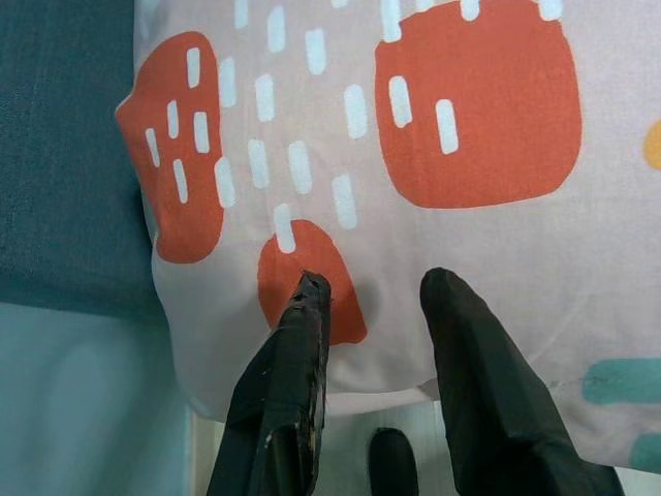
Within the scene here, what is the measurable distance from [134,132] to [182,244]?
0.051m

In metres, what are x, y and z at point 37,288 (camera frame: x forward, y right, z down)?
(0.277, -0.204, 0.025)

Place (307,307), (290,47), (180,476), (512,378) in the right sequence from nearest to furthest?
(512,378) → (307,307) → (290,47) → (180,476)

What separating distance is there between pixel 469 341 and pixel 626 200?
85 mm

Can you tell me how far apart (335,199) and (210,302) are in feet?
0.219

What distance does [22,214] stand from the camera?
0.237m

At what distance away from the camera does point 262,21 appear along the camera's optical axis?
146mm

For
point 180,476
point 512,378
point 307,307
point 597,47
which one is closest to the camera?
point 512,378

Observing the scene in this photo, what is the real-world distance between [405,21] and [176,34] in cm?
9.1

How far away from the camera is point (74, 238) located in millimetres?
272

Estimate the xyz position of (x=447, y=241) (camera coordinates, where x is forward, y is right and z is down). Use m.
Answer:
(0.136, 0.034, -0.003)

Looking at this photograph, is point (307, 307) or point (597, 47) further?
point (597, 47)

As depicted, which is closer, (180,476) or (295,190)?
(295,190)

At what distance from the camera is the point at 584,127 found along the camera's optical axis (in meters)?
0.121

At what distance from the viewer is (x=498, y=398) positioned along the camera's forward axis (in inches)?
2.62

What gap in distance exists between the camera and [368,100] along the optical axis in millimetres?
132

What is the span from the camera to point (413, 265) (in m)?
0.140

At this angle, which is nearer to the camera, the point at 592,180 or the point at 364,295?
the point at 592,180

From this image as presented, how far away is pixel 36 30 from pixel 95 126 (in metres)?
0.060

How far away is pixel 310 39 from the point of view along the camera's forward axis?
139 mm

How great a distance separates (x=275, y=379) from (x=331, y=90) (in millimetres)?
98

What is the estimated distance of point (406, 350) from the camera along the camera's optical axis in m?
0.158

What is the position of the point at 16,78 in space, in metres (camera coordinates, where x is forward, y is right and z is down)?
(0.223, -0.176, -0.093)
